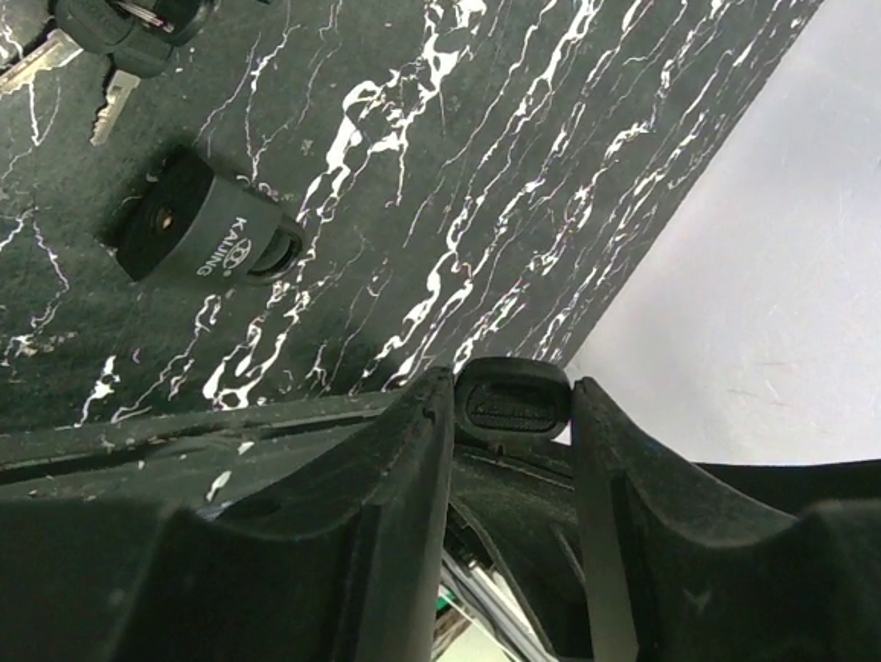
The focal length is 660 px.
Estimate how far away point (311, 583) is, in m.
0.06
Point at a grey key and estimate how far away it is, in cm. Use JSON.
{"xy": [121, 84], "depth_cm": 23.8}
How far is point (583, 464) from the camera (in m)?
0.13
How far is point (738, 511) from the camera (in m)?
0.07
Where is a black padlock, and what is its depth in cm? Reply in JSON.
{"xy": [211, 237], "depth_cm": 27.7}
